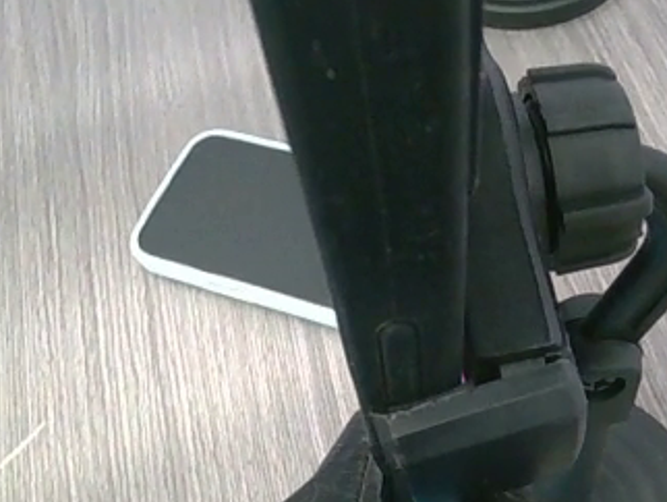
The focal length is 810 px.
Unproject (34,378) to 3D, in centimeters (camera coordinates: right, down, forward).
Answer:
(-12.7, 5.6, 36.1)

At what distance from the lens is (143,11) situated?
47.1 centimetres

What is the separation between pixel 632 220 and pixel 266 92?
33.0cm

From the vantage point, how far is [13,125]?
1.469 ft

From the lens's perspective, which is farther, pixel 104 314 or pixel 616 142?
pixel 104 314

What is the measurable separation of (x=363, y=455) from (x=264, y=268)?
234 millimetres

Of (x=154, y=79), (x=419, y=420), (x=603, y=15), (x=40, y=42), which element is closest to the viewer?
(x=419, y=420)

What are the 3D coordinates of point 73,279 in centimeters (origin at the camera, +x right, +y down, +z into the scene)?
(-11.6, 1.4, 38.5)

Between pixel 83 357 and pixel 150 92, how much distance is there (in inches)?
5.80

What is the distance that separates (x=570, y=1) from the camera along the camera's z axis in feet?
1.28

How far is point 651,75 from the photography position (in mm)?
369

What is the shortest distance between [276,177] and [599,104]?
0.902 ft

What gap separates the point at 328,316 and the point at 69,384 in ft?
0.38

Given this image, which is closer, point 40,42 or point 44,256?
point 44,256

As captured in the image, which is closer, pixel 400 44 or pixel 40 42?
pixel 400 44

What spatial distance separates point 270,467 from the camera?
313mm

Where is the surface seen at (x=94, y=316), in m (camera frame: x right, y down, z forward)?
(-0.104, 0.030, 0.371)

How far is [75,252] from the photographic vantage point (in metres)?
0.39

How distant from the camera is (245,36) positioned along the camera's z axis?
1.452ft

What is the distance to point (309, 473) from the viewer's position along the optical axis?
0.31m

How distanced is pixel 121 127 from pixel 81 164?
2.7cm

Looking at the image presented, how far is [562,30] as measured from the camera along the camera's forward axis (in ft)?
1.30

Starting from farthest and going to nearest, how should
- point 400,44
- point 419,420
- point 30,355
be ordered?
point 30,355
point 419,420
point 400,44
